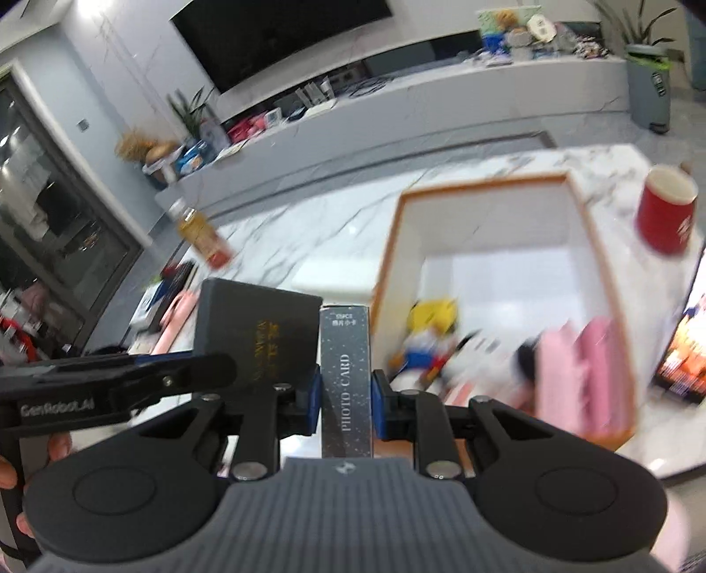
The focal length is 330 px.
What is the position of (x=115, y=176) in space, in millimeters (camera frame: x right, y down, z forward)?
(-2013, -1042, 2180)

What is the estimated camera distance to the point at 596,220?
1.242 feet

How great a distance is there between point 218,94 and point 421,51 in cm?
137.3

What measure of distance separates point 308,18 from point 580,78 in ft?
4.839

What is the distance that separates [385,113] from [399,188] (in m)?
1.251

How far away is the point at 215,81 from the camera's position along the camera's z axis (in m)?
1.688

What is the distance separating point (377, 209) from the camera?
0.609 meters

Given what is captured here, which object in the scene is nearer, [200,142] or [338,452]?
[338,452]

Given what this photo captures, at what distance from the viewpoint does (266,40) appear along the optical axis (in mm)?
1439

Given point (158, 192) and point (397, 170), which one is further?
point (158, 192)

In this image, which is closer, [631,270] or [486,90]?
[631,270]

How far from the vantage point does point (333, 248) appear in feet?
1.928

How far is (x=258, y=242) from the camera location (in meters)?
0.728

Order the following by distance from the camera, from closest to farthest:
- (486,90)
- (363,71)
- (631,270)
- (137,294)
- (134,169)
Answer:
1. (631,270)
2. (486,90)
3. (363,71)
4. (137,294)
5. (134,169)

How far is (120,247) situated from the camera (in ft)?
7.995

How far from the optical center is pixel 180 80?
174.5cm

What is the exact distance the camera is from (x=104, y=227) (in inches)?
89.95

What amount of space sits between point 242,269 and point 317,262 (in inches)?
9.35

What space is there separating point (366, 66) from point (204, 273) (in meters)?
1.661

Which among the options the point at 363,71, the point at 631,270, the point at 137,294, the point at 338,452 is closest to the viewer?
the point at 338,452

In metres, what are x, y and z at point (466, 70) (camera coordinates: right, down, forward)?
(0.601, -1.167, 1.329)

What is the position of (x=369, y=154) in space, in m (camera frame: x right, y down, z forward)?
(0.117, -0.808, 1.751)
